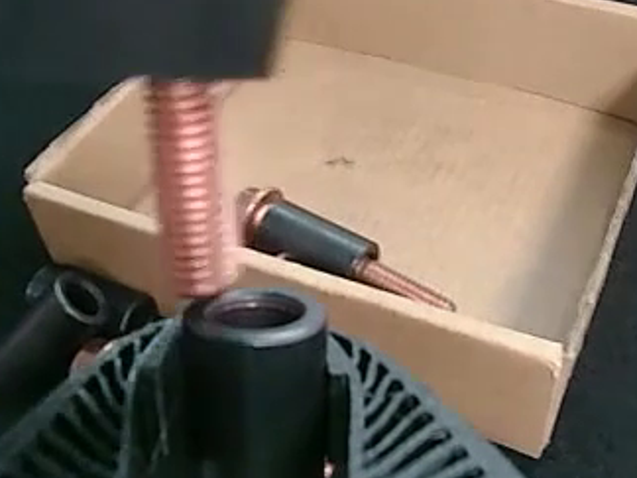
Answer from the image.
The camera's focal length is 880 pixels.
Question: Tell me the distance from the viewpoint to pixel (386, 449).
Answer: 0.104m

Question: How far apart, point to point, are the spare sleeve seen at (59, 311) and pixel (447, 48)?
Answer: 0.178m

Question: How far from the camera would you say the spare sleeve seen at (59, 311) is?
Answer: 0.231m

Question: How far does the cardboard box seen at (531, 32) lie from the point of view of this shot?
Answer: 0.312m

